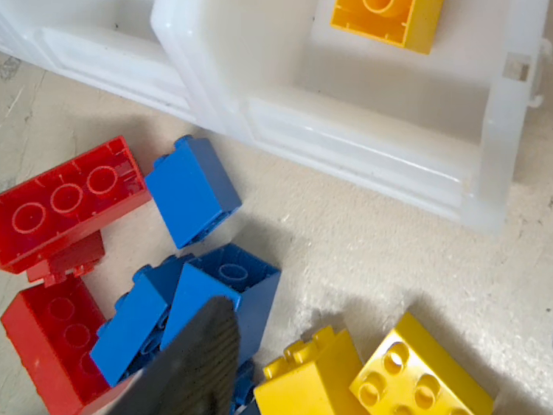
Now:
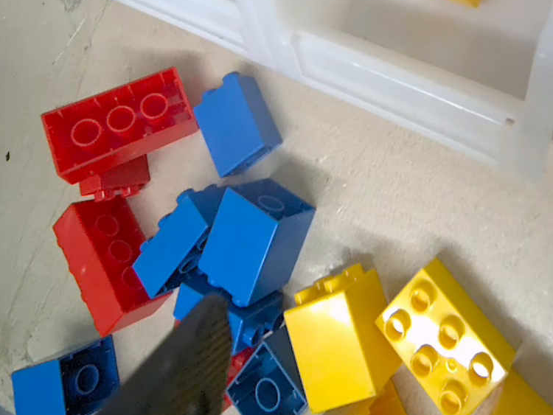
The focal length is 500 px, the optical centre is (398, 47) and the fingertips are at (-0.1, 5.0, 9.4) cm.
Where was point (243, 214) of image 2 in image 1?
[203, 290]
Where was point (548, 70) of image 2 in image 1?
[499, 136]
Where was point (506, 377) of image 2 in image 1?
out of view
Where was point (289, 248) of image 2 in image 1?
[256, 316]
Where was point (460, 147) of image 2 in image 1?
[420, 203]
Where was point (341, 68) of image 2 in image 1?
[293, 131]
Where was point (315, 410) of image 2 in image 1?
out of view
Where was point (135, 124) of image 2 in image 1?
[82, 202]
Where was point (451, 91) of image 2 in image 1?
[406, 149]
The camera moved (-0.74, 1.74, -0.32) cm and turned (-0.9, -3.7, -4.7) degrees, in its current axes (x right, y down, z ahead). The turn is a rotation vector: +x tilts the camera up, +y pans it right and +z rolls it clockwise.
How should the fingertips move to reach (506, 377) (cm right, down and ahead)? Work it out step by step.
In image 1: out of view, so can't triangulate
Depth by eye ≈ 19.9 cm
Right of the camera ≈ 4.3 cm
Down from the camera ≈ 12.3 cm
Offset = (right, down, depth) - fingertips = (4.3, 12.3, 19.9) - (-0.1, 5.0, 9.4) = (4.4, 7.3, 10.5) cm
Would closing now pinch that exact spot? no
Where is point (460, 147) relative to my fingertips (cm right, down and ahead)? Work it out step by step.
In image 1: (420, 203)
Lens distortion: small
Corrected for the turn = (420, 203) rotated by (0.9, 3.7, 4.7) degrees = (440, 198)
Shift in y = 198 - 147 = 51 px
Pixels from centre = 198 - 47 = 151 px
Depth = (focal length * move down - pixels from centre * move ahead) / shift = (500 * 1.74 - 151 * (-0.32)) / 51 = (870 - (-48.32)) / 51 = 918.32 / 51 = 18.0 cm
Right of the camera ≈ 2.2 cm
Down from the camera ≈ 3.4 cm
Offset = (right, down, depth) - fingertips = (2.2, 3.4, 18.0) - (-0.1, 5.0, 9.4) = (2.3, -1.6, 8.6) cm
Would closing now pinch that exact spot? no
